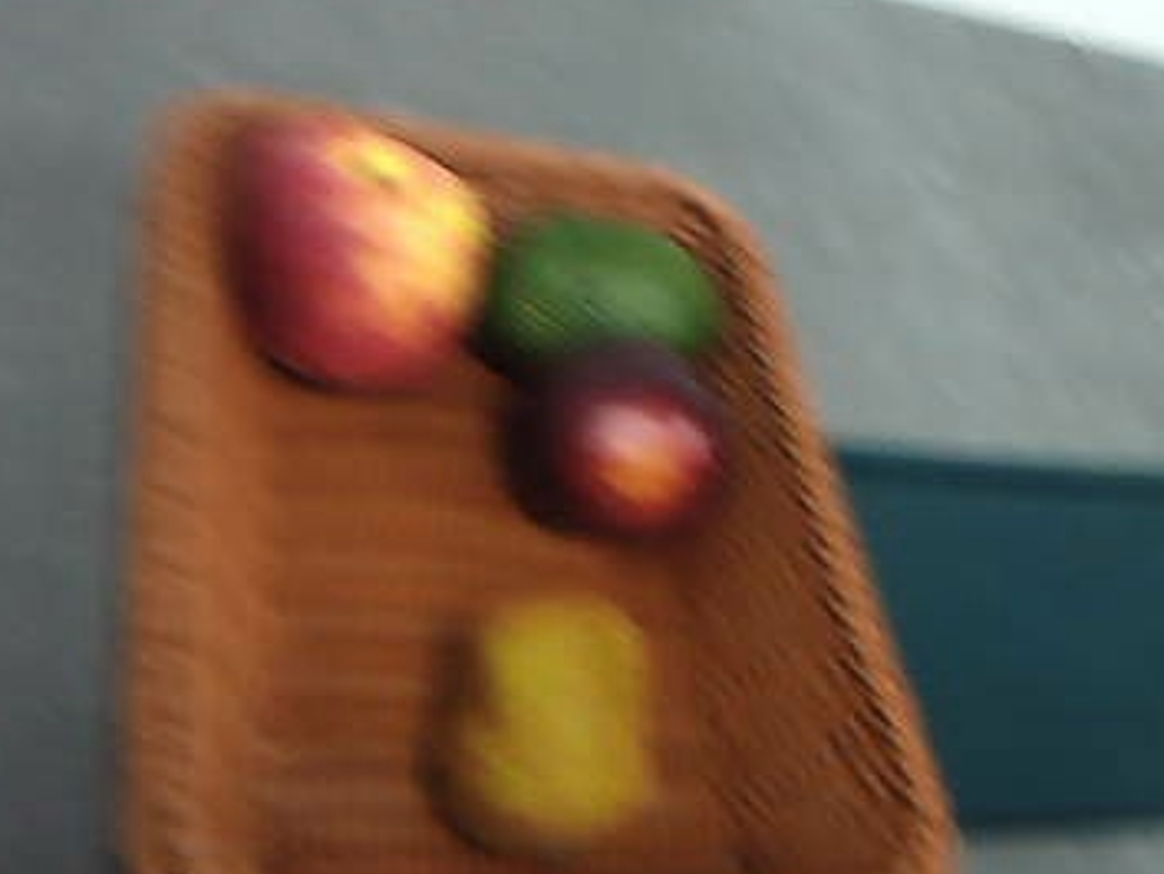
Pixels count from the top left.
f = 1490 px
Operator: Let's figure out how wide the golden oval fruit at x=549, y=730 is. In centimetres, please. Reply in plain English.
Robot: A gripper closing on the golden oval fruit at x=549, y=730 needs an opening of about 5.3 centimetres.
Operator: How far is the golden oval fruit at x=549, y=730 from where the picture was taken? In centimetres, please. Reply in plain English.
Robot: From where the picture was taken, the golden oval fruit at x=549, y=730 is about 36.2 centimetres away.
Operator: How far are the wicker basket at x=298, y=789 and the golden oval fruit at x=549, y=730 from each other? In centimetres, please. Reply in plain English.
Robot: Measured point to point, the wicker basket at x=298, y=789 and the golden oval fruit at x=549, y=730 are 6.9 centimetres apart.
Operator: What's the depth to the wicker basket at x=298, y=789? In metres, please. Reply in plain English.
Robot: The depth of the wicker basket at x=298, y=789 is 0.379 metres.
